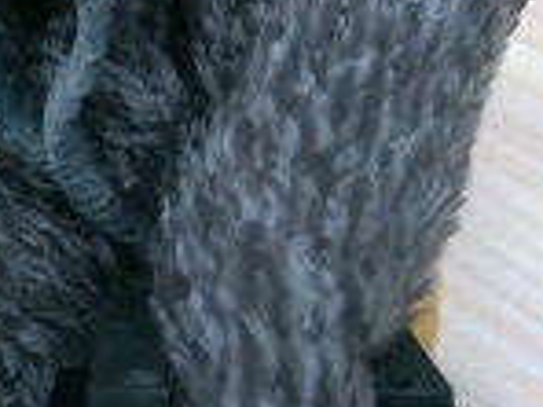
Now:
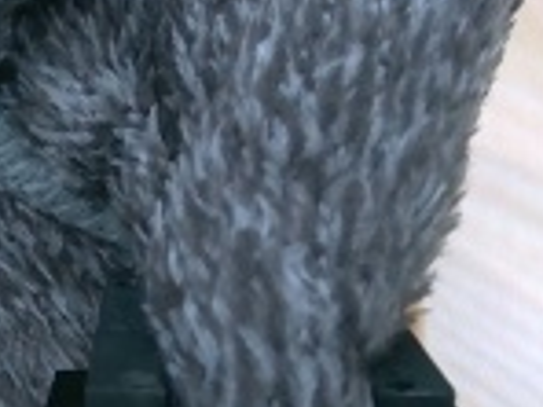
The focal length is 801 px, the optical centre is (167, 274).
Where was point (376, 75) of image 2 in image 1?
moved
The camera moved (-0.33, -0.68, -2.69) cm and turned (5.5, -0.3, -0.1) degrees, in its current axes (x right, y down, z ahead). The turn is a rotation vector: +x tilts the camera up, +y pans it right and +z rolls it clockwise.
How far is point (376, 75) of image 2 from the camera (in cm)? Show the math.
Same point in image 1: it moved, so can't triangulate
Depth by eye ≈ 7.8 cm
